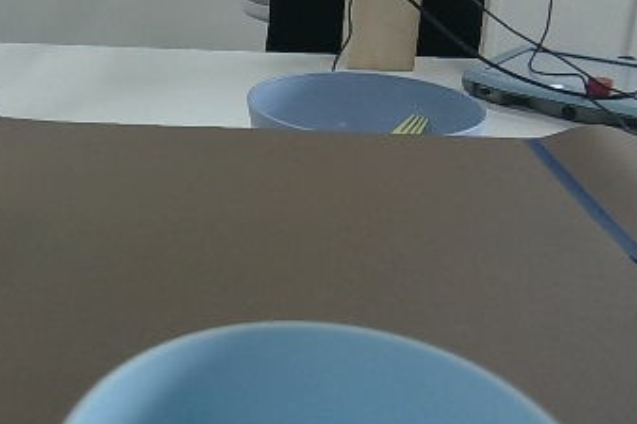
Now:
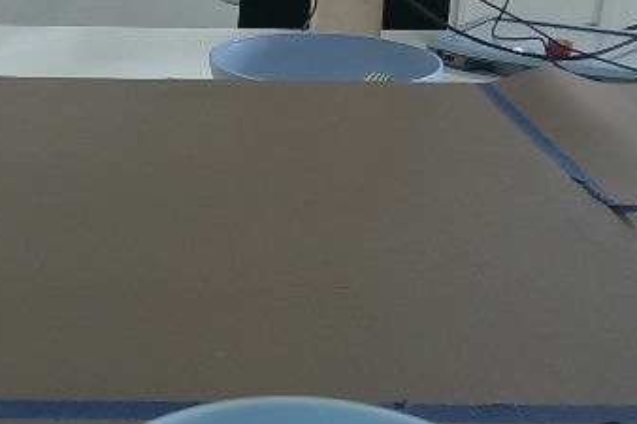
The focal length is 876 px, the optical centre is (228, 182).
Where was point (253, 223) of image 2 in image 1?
[305, 306]
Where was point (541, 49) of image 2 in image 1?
[580, 87]
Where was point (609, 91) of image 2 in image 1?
out of view
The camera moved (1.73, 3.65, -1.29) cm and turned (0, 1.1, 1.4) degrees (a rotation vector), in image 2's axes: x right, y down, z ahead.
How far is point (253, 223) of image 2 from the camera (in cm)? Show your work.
Same point in image 1: (305, 306)
Lens distortion: small
Corrected for the turn = (305, 306) rotated by (0, -1.1, -1.4) degrees = (291, 304)
Disparity in y = 304 - 223 = 81 px
Pixels from centre = 304 - 182 = 122 px
Depth = (focal length * move down - pixels from centre * move ahead) / disparity = (876 * 3.65 - 122 * (-1.29)) / 81 = (3197.4 - (-157.38)) / 81 = 3354.78 / 81 = 41.4 cm
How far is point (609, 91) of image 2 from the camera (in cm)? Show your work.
Same point in image 1: out of view, so can't triangulate
Estimated depth: about 63.3 cm
